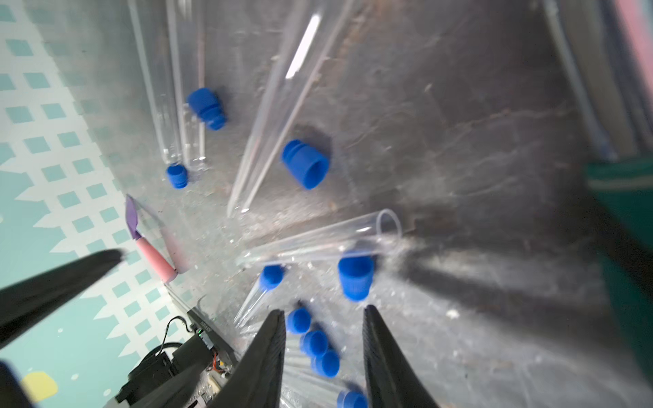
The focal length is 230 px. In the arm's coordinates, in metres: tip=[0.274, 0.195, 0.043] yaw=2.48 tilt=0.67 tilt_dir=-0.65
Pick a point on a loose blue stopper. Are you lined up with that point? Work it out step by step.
Loose blue stopper: pixel (354, 277)
Going straight down, the gripper lands at: (350, 294)
Error right in the image ≈ 0.002 m
Error up in the image ≈ 0.012 m
Image right, in the arm's axes = (cos(yaw), sin(yaw)) = (cos(2.48), sin(2.48)) = (-0.789, 0.614)
Image up, in the arm's axes = (-sin(yaw), cos(yaw)) = (-0.614, -0.789)
Move = error right * image right + error up * image up = 0.002 * (-0.789, 0.614) + 0.012 * (-0.614, -0.789) = (-0.009, -0.008) m
Target = tip + move = (0.274, 0.195) + (-0.009, -0.008) = (0.265, 0.187) m
Length of the move = sqrt((-0.009)^2 + (-0.008)^2) = 0.012 m
Lined up (within 0.02 m)? 0.012 < 0.02, so yes
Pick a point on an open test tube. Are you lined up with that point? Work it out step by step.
Open test tube: pixel (318, 243)
Going straight down, the gripper lands at: (350, 294)
Error right in the image ≈ -0.031 m
Error up in the image ≈ 0.005 m
Image right, in the arm's axes = (cos(yaw), sin(yaw)) = (cos(2.48), sin(2.48)) = (-0.789, 0.614)
Image up, in the arm's axes = (-sin(yaw), cos(yaw)) = (-0.614, -0.789)
Move = error right * image right + error up * image up = -0.031 * (-0.789, 0.614) + 0.005 * (-0.614, -0.789) = (0.021, -0.023) m
Target = tip + move = (0.274, 0.195) + (0.021, -0.023) = (0.295, 0.172) m
Length of the move = sqrt(0.021^2 + (-0.023)^2) = 0.031 m
Lined up (within 0.02 m)? 0.031 >= 0.02, so no
